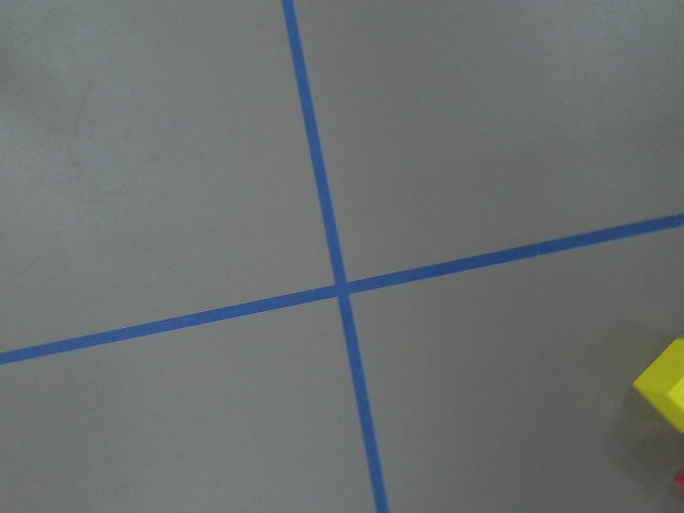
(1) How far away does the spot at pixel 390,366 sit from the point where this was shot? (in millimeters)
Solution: 396 millimeters, roughly.
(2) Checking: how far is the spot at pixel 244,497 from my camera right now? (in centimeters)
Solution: Somewhere near 39.8 centimeters.
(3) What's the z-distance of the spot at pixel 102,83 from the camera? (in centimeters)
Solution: Approximately 43.9 centimeters.
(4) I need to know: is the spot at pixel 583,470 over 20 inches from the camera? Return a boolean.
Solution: False
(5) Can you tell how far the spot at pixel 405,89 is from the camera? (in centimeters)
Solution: Somewhere near 41.3 centimeters.
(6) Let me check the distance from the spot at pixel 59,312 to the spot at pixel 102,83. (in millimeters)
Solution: Close to 204 millimeters.
